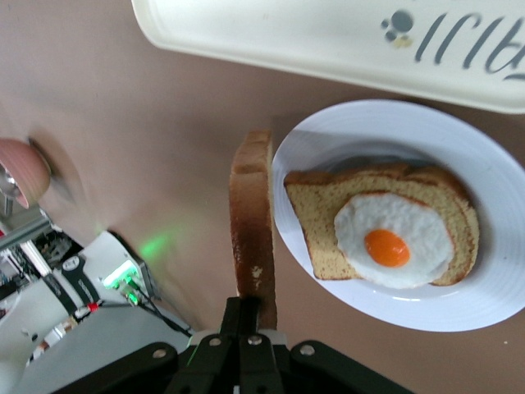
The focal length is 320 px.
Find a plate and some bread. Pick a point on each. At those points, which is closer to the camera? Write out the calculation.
Plate: pixel (347, 135), depth ≈ 23.9 cm
Bread: pixel (250, 178), depth ≈ 14.8 cm
Comparison: 14.8 < 23.9
Closer to the camera: bread
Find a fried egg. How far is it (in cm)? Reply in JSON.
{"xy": [394, 240], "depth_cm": 23.7}
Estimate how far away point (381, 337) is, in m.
0.383
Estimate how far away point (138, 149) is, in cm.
50.9
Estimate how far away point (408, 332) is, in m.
0.351
